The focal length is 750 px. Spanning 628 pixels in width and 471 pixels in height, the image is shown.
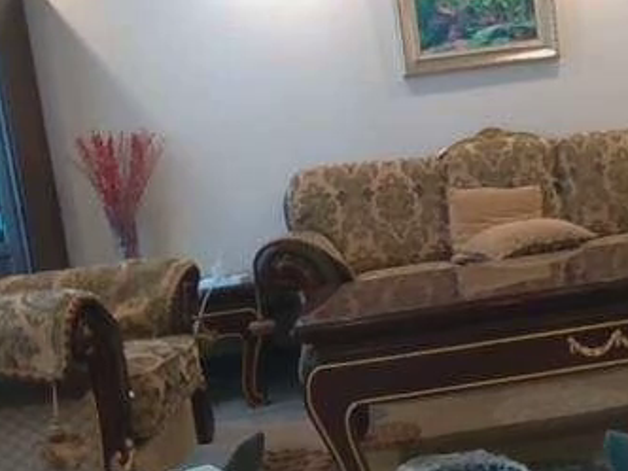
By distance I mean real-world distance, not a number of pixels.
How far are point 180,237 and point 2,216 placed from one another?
2.692 ft

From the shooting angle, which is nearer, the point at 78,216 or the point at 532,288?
the point at 532,288

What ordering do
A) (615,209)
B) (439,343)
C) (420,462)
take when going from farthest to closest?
(615,209) → (439,343) → (420,462)

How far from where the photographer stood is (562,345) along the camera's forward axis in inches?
66.52

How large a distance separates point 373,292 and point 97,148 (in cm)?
205.3

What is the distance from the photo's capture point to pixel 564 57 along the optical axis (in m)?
3.829

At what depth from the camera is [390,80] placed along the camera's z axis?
152.81 inches

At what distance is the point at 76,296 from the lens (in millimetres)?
1505

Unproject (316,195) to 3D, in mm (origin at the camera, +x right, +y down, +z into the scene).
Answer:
(27, -182, 3604)

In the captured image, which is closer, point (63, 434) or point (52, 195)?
point (63, 434)

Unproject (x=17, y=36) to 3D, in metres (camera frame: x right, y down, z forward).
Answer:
(-1.397, -0.942, 3.811)

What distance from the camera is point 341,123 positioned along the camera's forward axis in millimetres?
3899

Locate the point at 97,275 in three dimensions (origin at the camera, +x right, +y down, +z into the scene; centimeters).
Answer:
(-66.7, 13.0, 243.0)

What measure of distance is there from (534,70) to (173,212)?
1.999 meters

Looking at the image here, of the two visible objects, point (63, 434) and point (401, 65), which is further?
point (401, 65)

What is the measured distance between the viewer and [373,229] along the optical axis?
3.553 meters

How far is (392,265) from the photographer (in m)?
3.500

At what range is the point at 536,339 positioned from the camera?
5.543 ft

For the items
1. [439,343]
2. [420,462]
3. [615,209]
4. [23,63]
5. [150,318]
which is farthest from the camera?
[23,63]

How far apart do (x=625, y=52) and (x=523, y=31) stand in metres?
0.551

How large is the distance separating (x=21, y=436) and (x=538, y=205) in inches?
101.22

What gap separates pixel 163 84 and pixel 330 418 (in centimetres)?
263.3

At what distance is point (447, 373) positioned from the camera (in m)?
1.701
